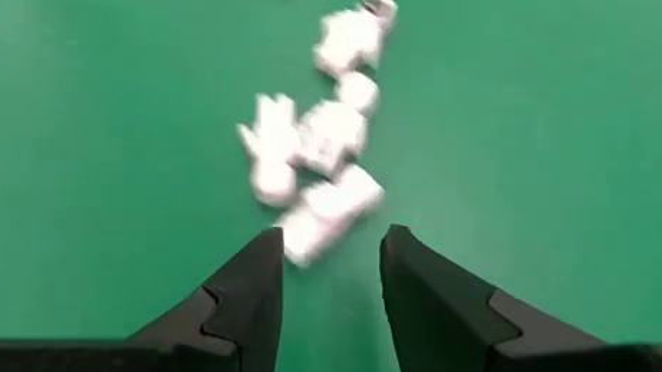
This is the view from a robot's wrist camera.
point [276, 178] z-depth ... 5.5 inches.
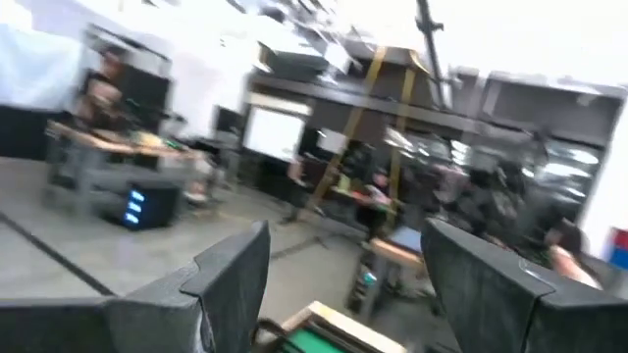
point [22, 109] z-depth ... 154.9 inches.
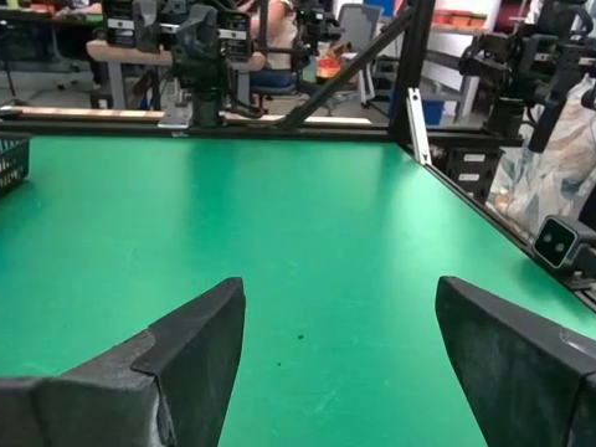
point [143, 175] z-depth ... 24.5 inches.
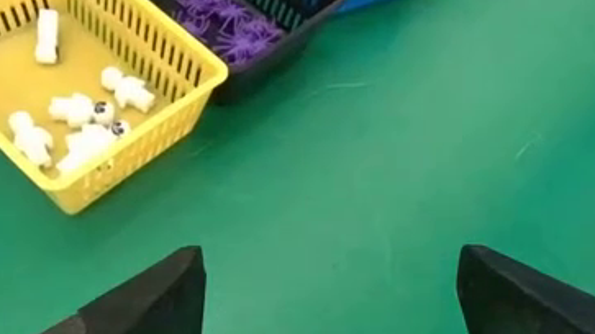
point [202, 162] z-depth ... 12.2 inches.
